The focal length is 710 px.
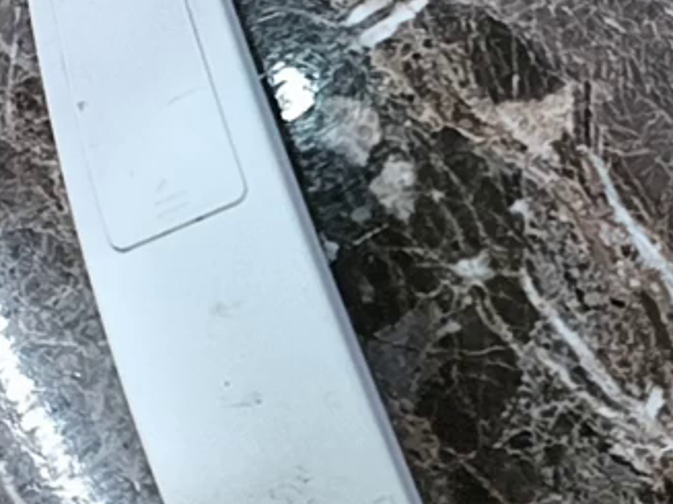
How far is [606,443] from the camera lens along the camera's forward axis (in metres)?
0.112

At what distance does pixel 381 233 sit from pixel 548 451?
48 millimetres

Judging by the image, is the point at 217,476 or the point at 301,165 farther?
the point at 301,165

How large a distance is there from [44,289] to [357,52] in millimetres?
76

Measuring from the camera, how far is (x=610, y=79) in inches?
4.77

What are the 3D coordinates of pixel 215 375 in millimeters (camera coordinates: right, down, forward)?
(-18, 18, 102)

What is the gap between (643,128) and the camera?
11.9 centimetres

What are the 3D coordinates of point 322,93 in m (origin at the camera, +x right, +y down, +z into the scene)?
(-0.003, -0.029, 0.129)

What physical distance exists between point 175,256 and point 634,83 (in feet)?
0.286

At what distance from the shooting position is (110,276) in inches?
4.20

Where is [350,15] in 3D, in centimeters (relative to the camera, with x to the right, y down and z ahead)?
(0.2, -4.5, 13.0)

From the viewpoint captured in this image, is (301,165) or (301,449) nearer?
(301,449)

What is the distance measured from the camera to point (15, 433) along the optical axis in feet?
0.418

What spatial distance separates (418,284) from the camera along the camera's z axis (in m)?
0.121

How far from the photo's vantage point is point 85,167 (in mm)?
110

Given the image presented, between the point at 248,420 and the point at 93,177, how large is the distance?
0.150 feet

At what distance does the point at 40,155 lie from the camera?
13.6 cm

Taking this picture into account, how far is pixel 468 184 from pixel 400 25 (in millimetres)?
34

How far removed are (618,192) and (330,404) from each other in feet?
0.207

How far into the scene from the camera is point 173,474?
0.100 meters

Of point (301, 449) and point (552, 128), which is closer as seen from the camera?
point (301, 449)
